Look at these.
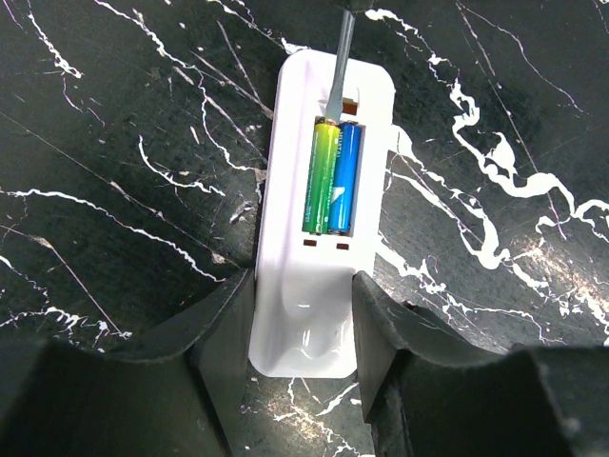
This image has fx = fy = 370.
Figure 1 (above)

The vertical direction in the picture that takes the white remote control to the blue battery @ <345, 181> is down.
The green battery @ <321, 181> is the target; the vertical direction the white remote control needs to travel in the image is down.
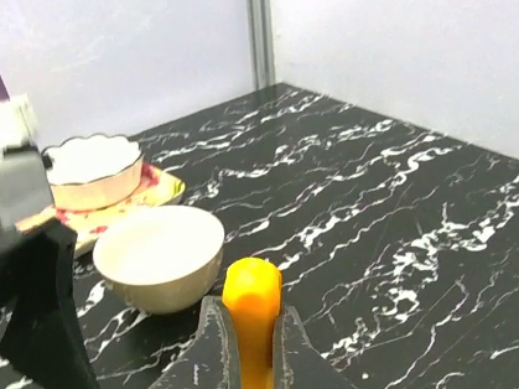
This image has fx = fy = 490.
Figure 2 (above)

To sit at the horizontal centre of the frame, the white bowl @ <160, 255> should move right.
